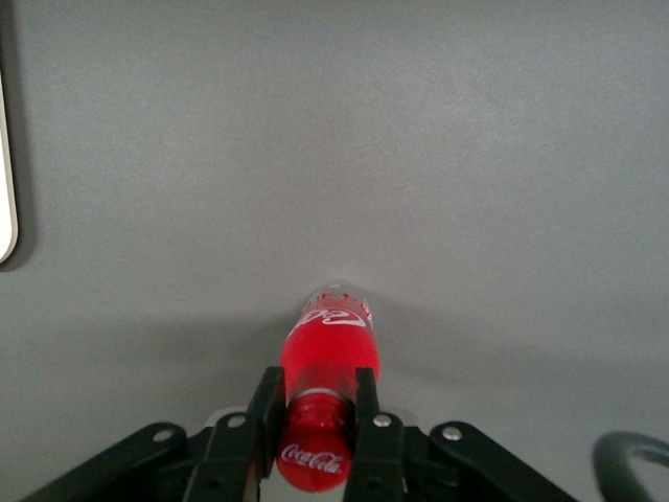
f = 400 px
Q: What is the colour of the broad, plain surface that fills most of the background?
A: Grey
Q: Find the real distance, not the image one, between the coke bottle at (328,392) and point (224,405). I need it in mm. Leave out the unit.
A: 213
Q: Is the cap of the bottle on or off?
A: The cap is on the bottle.
Q: How much is the distance from point (533,218) to point (407,361) (mm)? Leave out the unit.
A: 145
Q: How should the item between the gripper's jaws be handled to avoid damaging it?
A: It should be held with gentle, even pressure on both sides so that it is not crushed.
